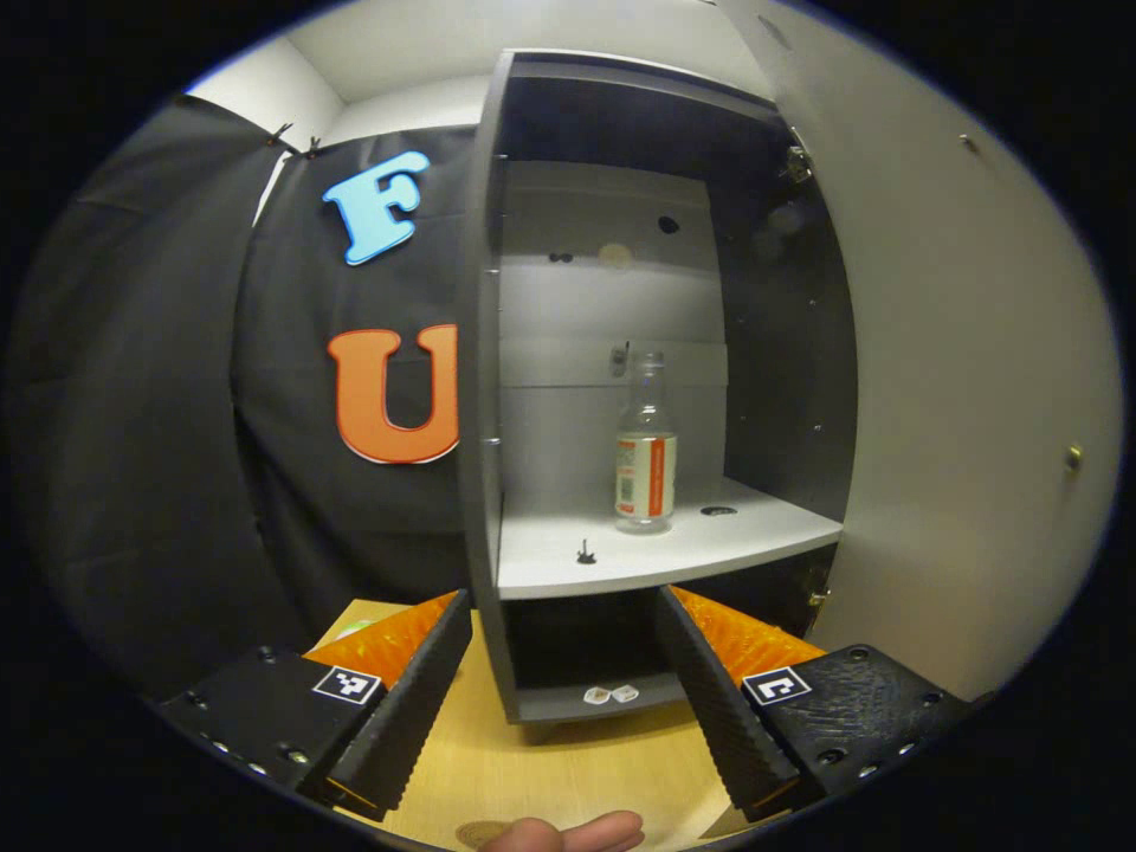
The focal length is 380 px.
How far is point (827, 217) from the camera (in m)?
0.28
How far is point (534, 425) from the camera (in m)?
0.51
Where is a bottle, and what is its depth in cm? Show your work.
Location: (644, 433)
Edge pixels: (617, 441), (676, 443)
Span in the image = √((676 − 617)² + (443 − 441)²) = 59 px
Actual span ≈ 5.8 cm
Distance = focal length × actual span ÷ span in the image = 380 × 5.8 ÷ 59 = 37.4 cm
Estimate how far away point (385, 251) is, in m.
0.67
